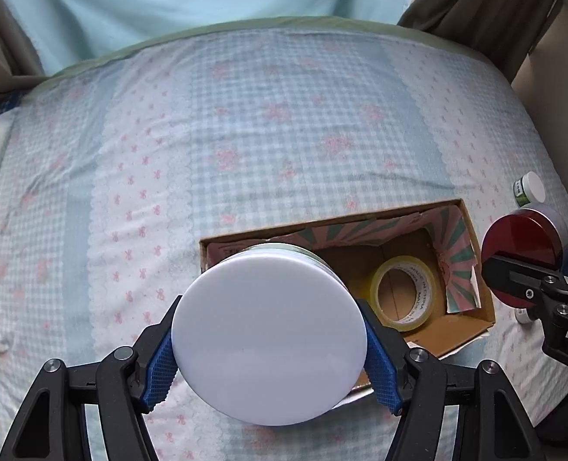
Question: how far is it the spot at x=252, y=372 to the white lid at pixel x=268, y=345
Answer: 1.2 cm.

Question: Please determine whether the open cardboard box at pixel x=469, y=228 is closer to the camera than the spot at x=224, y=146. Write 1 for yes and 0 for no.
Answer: 1

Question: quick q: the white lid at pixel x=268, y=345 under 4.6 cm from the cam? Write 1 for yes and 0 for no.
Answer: 0

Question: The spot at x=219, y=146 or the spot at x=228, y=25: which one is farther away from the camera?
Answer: The spot at x=228, y=25.

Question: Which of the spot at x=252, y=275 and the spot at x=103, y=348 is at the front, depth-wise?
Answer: The spot at x=252, y=275.

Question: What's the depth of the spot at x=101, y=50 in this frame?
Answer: 60.8 cm.

